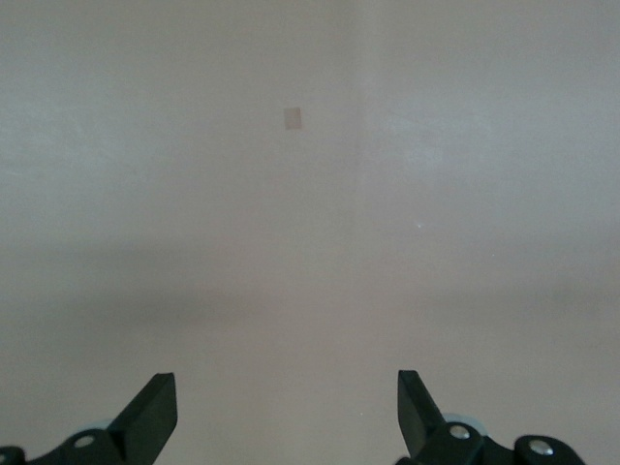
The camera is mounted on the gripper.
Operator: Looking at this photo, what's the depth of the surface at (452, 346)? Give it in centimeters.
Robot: 60.2 cm
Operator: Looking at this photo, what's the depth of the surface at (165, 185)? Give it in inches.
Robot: 21.0 in
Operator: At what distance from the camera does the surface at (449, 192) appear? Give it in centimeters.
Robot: 56.3 cm
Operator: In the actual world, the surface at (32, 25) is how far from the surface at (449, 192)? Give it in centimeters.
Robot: 61.4 cm
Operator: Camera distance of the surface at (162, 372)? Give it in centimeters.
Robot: 57.6 cm
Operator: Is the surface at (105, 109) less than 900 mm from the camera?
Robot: yes
